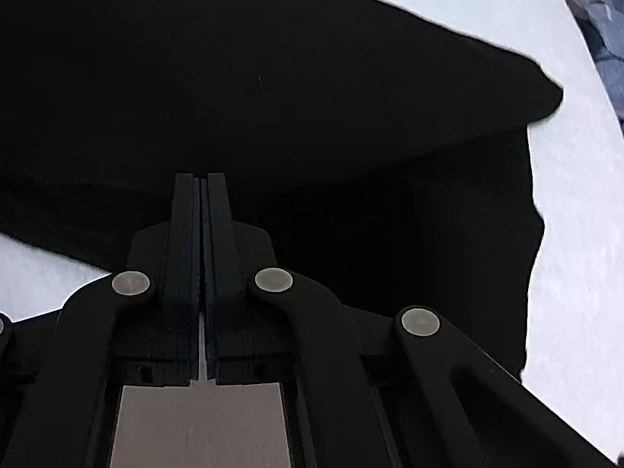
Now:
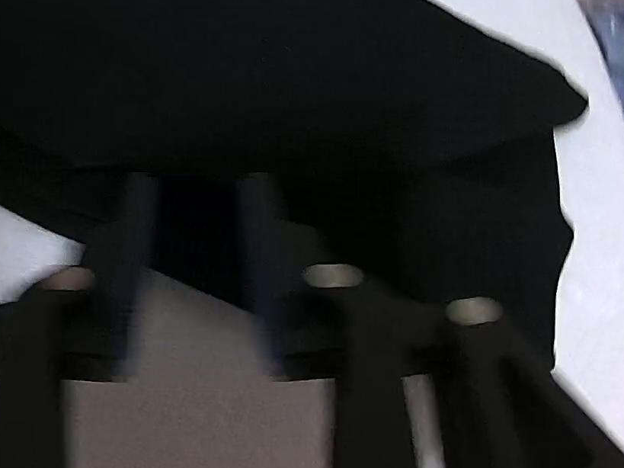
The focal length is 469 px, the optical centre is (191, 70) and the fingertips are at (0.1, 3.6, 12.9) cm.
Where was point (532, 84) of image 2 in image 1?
[503, 80]
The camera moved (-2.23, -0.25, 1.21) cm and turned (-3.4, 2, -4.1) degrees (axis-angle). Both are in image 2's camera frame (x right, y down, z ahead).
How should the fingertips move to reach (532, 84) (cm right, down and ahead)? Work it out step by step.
Match in image 1: (503, 80)
Lens distortion: too large to triangulate
Estimated depth ≈ 18.7 cm
Right of the camera ≈ 16.8 cm
Down from the camera ≈ 0.7 cm
From the fingertips = (right, down, depth) - fingertips = (16.8, 0.7, 18.7) - (0.1, 3.6, 12.9) = (16.7, -2.9, 5.8) cm
If I closed now, would that point be between the fingertips? no
